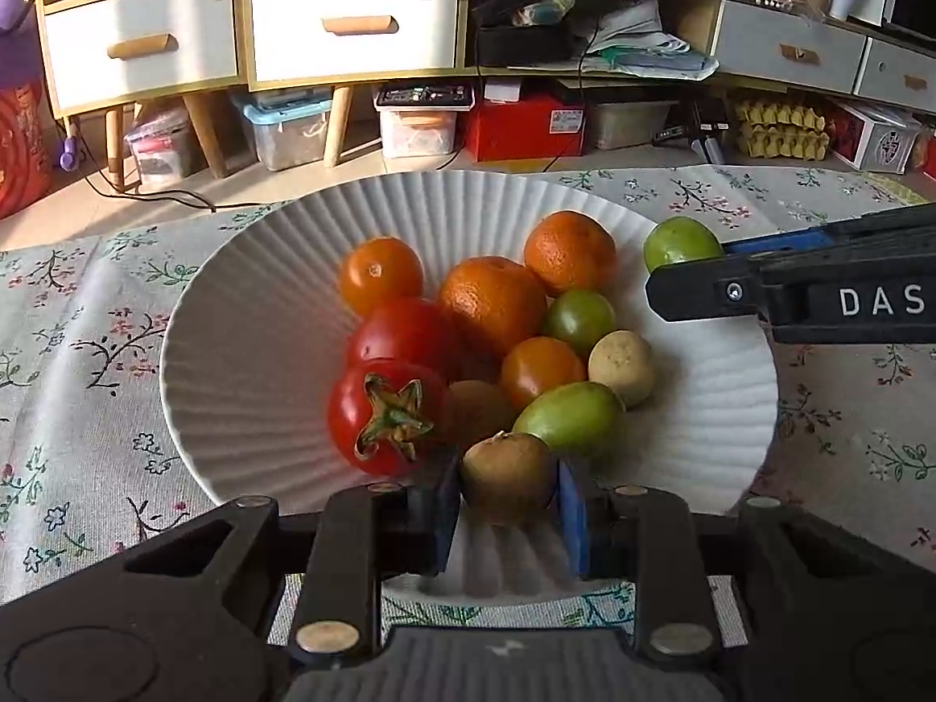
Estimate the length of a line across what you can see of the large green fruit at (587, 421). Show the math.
Actual span: about 2.5 cm
Endpoints: (536, 398), (615, 434)
Span in the image = sqrt((615 - 536)^2 + (434 - 398)^2) = 87 px
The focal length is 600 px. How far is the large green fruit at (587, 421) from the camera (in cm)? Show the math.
Depth = focal length * actual span / span in the image = 600 * 2.5 / 87 = 17.2 cm
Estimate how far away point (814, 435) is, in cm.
21.4
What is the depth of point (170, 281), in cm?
25.7
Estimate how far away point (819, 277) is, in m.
0.110
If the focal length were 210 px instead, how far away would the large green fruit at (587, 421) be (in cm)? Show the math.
Depth = focal length * actual span / span in the image = 210 * 2.5 / 87 = 6.0 cm
